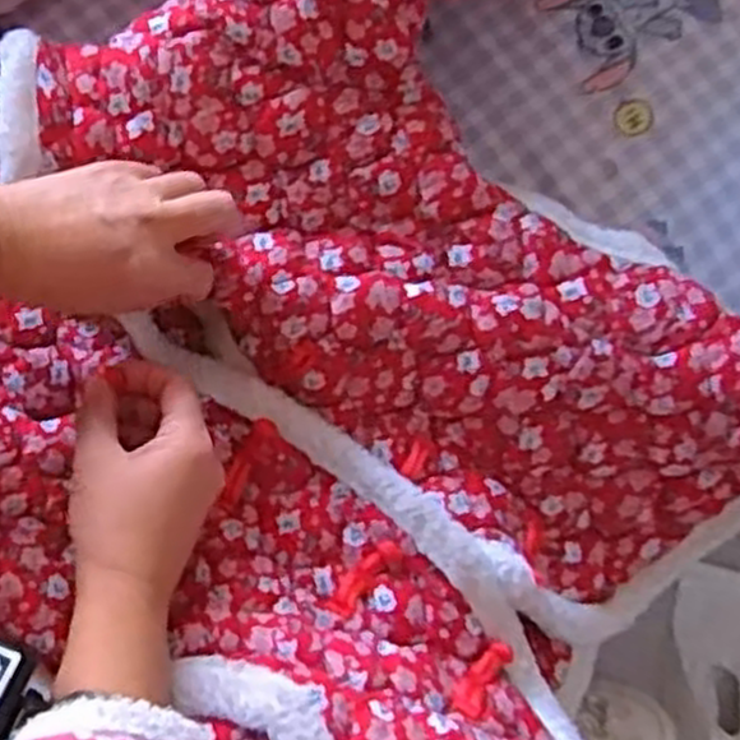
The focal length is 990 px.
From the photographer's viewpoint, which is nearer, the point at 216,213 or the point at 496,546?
the point at 216,213

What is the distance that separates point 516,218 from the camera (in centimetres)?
57.7

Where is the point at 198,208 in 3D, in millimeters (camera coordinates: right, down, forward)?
(-87, -81, 485)

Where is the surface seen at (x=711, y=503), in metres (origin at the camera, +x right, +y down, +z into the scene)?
(0.191, 0.073, 0.624)

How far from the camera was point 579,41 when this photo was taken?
2.273ft

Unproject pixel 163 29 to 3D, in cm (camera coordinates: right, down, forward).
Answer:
(-11.4, -18.9, 52.7)

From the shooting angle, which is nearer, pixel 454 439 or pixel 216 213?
pixel 216 213

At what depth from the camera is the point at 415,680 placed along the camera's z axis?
20.32 inches

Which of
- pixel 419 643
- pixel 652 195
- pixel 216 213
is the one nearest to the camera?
pixel 216 213

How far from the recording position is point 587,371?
578 millimetres

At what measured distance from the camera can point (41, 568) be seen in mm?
465

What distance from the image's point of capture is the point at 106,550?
0.442 metres

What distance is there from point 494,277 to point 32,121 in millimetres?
276

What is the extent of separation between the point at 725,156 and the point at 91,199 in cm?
43.3

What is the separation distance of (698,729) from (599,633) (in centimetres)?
55.6

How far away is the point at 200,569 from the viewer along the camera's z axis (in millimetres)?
505

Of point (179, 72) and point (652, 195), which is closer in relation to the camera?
point (179, 72)

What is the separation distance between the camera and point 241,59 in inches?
20.81

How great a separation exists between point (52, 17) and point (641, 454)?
0.474m

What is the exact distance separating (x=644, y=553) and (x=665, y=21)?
0.356 metres

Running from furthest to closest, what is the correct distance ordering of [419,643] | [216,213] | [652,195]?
[652,195]
[419,643]
[216,213]

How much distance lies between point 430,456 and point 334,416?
58 mm

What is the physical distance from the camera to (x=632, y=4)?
704mm
